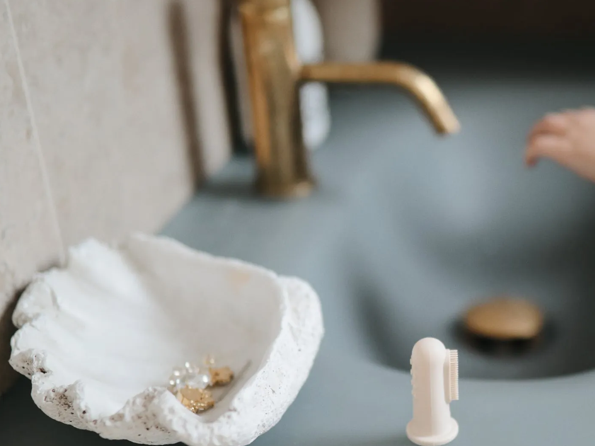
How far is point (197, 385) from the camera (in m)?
0.553
